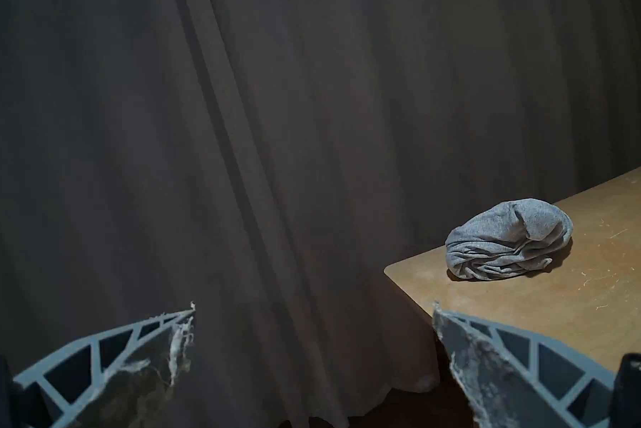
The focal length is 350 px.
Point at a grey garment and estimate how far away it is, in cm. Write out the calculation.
Location: (509, 239)
Edges: (499, 204), (517, 275)
Apparent size = √((517 − 499)² + (275 − 204)²) = 73 px
Actual size ≈ 8.6 cm
Depth = focal length × actual size ÷ apparent size = 350 × 8.6 ÷ 73 = 41.2 cm
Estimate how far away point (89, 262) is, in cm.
88.2
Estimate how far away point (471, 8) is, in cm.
100.0
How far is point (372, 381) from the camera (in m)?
1.172
